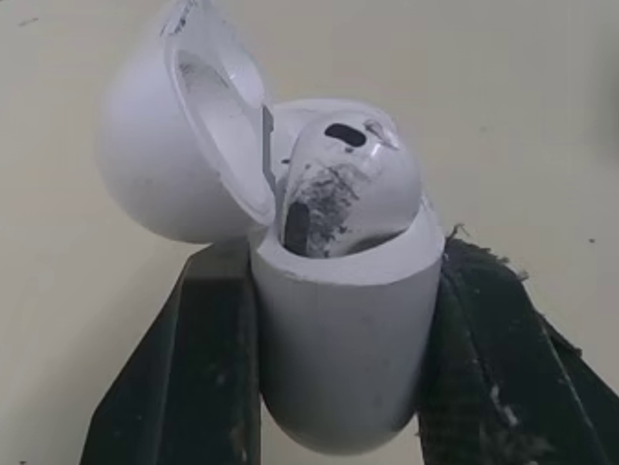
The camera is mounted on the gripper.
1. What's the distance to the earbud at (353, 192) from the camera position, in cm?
7.1 cm
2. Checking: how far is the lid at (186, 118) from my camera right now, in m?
0.069 m
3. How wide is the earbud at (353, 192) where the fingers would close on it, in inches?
0.5 in
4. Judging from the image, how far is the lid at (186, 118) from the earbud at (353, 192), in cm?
1.8 cm
